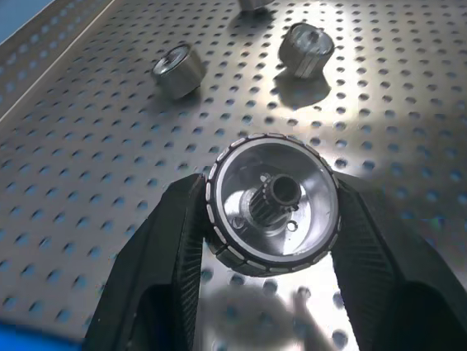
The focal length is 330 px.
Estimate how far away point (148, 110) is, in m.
0.239
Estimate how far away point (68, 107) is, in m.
0.254
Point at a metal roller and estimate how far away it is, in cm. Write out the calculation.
Position in the image: (180, 72)
Opposite edges: (157, 84), (200, 59)
Size in pixels = √((200 - 157)² + (84 - 59)²) = 50 px
Actual size ≈ 3.6 cm
Distance = focal length × actual size / size in pixels = 330 × 3.6 / 50 = 23.8 cm
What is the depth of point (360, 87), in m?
0.226
